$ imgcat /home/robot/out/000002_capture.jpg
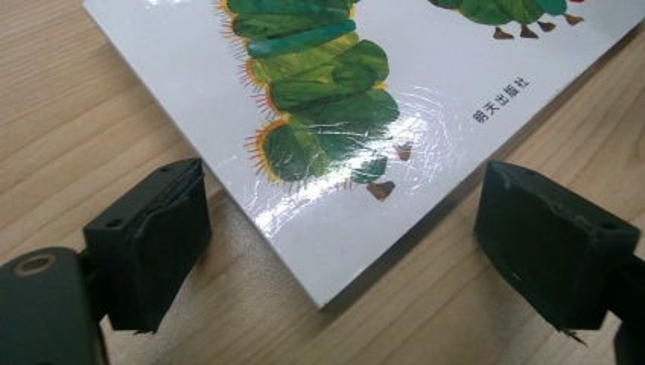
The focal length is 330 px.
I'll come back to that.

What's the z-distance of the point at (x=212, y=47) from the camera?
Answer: It's 0.098 metres away.
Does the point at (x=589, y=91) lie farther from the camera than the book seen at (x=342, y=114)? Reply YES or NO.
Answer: YES
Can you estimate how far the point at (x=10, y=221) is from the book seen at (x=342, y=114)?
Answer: Around 0.106 metres.
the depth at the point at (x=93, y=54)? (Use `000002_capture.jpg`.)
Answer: Close to 0.125 metres.
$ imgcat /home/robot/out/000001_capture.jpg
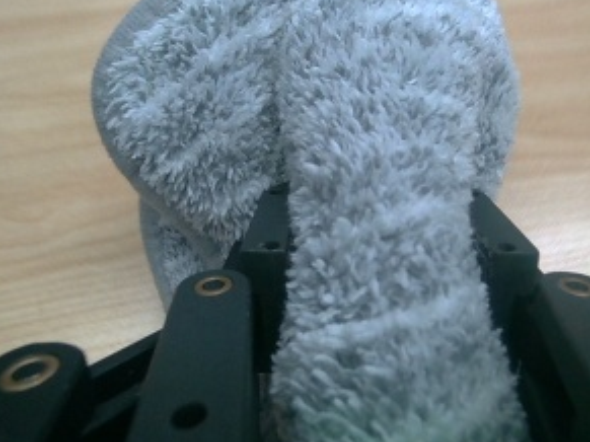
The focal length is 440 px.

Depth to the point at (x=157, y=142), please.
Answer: I'd estimate 0.099 metres.
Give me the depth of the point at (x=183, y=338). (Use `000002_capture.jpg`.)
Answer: It's roughly 0.089 metres from the lens.
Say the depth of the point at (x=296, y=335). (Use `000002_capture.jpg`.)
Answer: Roughly 0.089 metres.
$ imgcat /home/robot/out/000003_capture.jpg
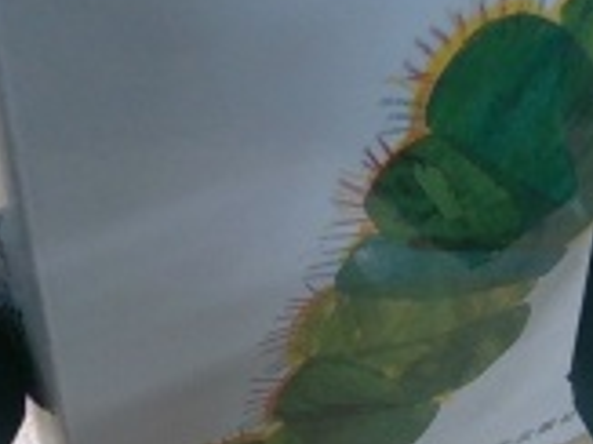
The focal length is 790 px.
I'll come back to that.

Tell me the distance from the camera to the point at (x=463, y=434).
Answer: The point at (x=463, y=434) sits about 0.126 metres away.
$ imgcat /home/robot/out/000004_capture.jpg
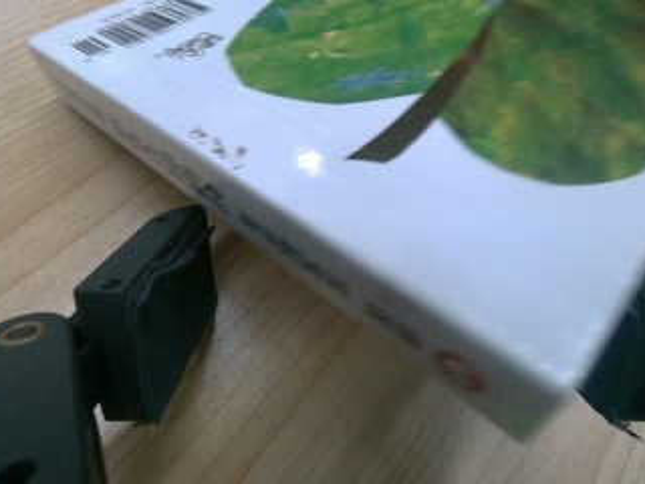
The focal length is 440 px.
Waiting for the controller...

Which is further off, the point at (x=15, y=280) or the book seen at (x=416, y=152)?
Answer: I'd go with the point at (x=15, y=280).
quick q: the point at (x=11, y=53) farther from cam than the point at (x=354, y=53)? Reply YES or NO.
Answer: YES
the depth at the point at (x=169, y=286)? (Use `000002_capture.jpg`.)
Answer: Maybe 0.072 metres.
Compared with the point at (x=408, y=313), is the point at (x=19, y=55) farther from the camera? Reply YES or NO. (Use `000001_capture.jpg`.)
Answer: YES
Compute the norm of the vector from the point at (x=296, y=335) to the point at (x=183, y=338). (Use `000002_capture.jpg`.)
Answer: 0.031 metres
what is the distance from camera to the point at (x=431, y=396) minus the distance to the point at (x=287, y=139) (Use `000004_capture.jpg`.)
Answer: Approximately 0.030 metres.
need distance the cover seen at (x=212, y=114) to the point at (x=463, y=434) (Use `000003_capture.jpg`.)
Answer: It's about 0.082 metres.
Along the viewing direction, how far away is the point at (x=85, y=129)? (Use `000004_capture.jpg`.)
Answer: It's about 0.116 metres away.
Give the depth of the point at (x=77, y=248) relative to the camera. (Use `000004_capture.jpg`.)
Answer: Its depth is about 0.103 metres.
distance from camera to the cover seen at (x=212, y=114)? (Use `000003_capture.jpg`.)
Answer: That's 0.064 metres.
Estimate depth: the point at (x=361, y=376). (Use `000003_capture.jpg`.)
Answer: I'd say 0.096 metres.
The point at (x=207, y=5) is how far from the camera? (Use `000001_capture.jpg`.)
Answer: Looks like 0.095 metres.
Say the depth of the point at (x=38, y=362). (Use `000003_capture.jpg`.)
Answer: Depth: 0.077 metres.
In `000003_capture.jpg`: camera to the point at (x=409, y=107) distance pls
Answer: Approximately 0.074 metres.
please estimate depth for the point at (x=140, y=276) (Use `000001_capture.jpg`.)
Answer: The point at (x=140, y=276) sits about 0.148 metres away.
